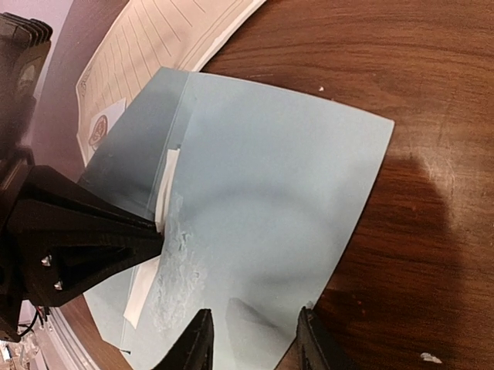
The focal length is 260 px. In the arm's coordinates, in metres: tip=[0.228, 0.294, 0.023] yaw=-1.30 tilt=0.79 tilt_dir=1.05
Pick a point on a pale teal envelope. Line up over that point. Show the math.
Pale teal envelope: at (276, 169)
Going straight down, the gripper lands at: (269, 314)
Error right in the picture ≈ 0.005 m
Error up in the picture ≈ 0.061 m
Picture right, in the arm's axes = (cos(yaw), sin(yaw)) = (cos(-1.30), sin(-1.30)) = (0.267, -0.964)
Picture up, in the arm's axes = (-sin(yaw), cos(yaw)) = (0.964, 0.267)
Move = error right × picture right + error up × picture up = 0.005 × (0.267, -0.964) + 0.061 × (0.964, 0.267) = (0.060, 0.011) m
New position = tip + move = (0.228, 0.294) + (0.060, 0.011) = (0.288, 0.305) m
Distance to move = √(0.060² + 0.011²) = 0.061 m
Lined up before the move (within 0.02 m)? 0.061 ≥ 0.02, so no
